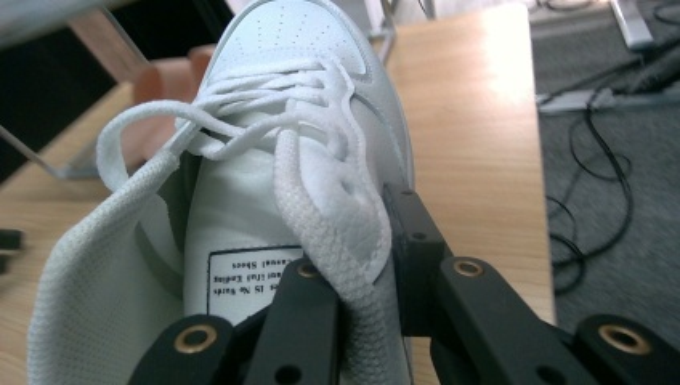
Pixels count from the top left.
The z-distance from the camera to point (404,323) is 7.7 cm.
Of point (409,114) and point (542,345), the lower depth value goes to point (542,345).
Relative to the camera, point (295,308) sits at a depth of 6.2 cm.
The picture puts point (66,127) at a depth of 131.6 cm.
